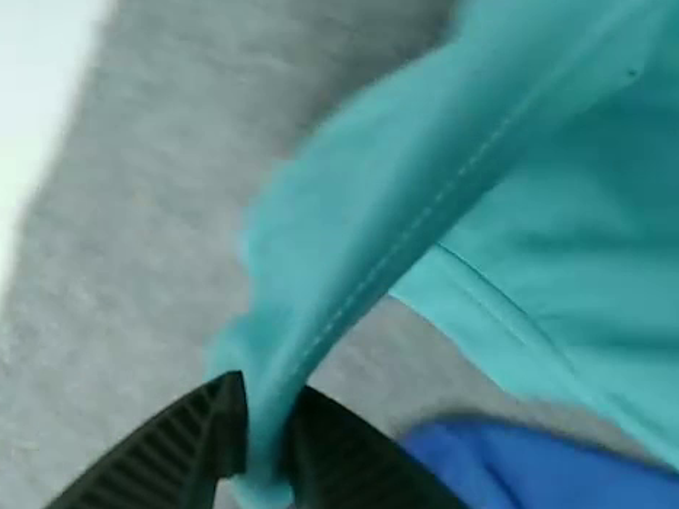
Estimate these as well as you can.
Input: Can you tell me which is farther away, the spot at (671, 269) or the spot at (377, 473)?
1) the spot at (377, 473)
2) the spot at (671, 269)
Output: 2
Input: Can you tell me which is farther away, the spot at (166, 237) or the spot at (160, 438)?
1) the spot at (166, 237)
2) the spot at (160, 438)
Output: 1
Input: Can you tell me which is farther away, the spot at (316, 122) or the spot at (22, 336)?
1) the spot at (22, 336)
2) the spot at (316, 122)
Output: 1
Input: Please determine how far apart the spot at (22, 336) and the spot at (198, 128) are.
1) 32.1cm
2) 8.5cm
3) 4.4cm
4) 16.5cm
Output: 4
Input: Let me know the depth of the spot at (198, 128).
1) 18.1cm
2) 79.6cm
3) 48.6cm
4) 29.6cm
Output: 4
